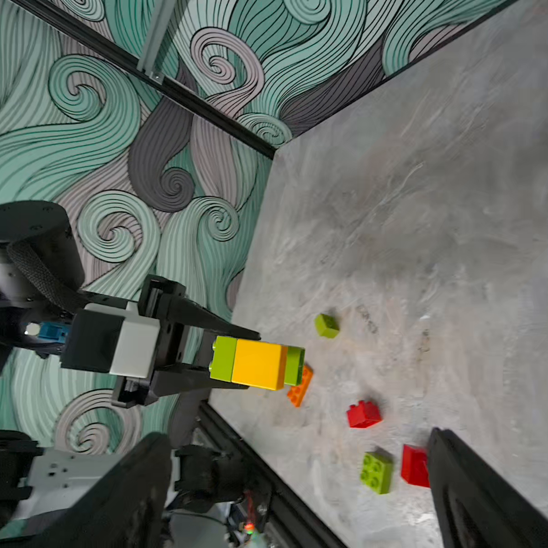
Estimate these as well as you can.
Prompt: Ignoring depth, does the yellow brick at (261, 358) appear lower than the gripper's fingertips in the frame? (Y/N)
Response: N.

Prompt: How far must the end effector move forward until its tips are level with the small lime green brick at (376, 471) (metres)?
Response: About 0.169 m.

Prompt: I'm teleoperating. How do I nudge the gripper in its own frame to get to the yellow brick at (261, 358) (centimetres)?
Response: Go 2.6 cm to the left, 8.0 cm down and 12.8 cm forward.

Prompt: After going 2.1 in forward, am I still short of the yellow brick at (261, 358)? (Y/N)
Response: Y.

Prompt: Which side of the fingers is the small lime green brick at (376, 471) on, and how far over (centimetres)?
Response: Looks like 9.9 cm to the right.

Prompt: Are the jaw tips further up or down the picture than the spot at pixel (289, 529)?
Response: The jaw tips are further up in the picture.

